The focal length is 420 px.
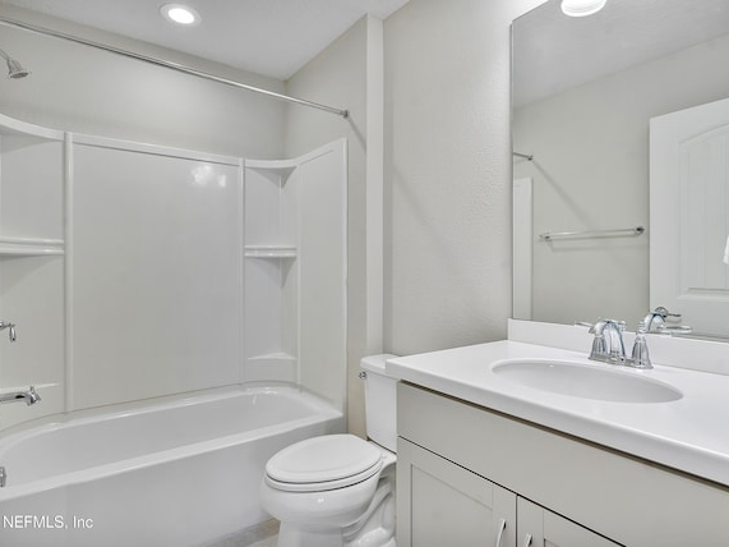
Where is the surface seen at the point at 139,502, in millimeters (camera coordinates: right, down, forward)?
(-883, 900, 1621)

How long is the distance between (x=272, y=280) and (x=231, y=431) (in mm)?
978

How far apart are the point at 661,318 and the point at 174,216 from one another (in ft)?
7.81

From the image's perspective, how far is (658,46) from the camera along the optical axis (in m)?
1.20

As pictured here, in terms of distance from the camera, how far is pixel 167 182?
95.2 inches

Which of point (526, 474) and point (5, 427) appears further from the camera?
point (5, 427)

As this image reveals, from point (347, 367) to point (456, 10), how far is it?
5.74 feet

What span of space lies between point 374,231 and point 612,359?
1.25 m

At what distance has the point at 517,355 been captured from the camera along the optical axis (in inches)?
50.0

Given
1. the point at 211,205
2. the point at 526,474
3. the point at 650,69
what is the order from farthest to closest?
the point at 211,205 → the point at 650,69 → the point at 526,474

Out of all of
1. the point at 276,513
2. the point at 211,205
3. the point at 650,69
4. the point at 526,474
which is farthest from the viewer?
the point at 211,205

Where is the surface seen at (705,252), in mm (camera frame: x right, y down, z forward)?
(886, -55, 1091)

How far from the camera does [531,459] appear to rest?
83cm

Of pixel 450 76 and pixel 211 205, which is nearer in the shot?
pixel 450 76

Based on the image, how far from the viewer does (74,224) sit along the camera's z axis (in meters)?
2.14

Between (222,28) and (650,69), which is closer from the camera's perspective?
(650,69)

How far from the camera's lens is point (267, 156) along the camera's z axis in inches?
112

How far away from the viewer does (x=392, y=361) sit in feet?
3.86

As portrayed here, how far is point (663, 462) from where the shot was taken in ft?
2.12

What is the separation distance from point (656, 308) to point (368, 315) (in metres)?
1.24

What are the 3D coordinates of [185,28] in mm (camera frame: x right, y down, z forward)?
(-961, -1313, 2222)

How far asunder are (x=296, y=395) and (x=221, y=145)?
1.66m

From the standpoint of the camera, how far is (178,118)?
2.49m
